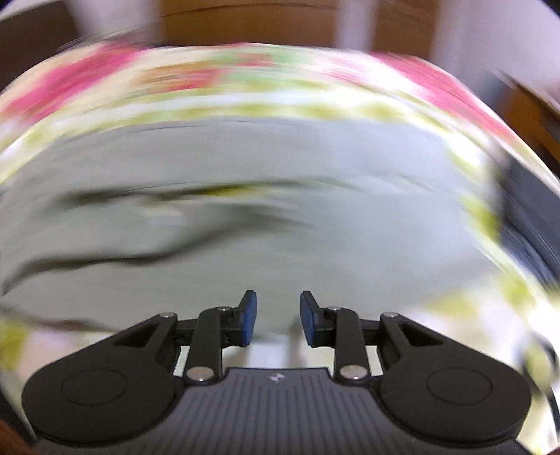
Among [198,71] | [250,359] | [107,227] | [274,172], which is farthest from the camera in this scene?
[198,71]

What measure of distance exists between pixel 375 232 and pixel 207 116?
33.8cm

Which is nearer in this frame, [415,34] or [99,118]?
[99,118]

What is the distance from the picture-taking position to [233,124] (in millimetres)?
369

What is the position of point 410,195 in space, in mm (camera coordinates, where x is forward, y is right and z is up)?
(269, 152, 47)

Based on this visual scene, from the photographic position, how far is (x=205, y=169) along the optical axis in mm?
276

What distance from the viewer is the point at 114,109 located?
1.543 ft

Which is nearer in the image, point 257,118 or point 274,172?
point 274,172

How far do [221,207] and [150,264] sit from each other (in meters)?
0.088

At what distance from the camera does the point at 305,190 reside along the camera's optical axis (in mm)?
272

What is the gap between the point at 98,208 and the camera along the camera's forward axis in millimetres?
232

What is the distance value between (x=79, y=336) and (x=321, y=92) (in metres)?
0.535

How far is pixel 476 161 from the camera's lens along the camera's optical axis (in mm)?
340

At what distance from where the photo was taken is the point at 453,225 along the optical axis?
0.244m

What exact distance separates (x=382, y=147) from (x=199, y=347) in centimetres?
35.2

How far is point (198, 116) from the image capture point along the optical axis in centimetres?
40.3

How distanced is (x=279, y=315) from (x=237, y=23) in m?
2.325

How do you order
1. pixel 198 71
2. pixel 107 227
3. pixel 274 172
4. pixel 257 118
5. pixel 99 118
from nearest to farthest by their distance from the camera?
pixel 107 227 → pixel 274 172 → pixel 257 118 → pixel 99 118 → pixel 198 71

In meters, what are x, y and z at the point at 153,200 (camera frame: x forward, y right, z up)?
(0.245, -0.128, 0.037)

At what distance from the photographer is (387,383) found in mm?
50

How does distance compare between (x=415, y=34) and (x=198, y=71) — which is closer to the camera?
(x=198, y=71)

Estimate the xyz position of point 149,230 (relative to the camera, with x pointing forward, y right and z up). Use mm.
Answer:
(218, -117, 6)

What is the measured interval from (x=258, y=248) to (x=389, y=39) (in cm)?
286.3
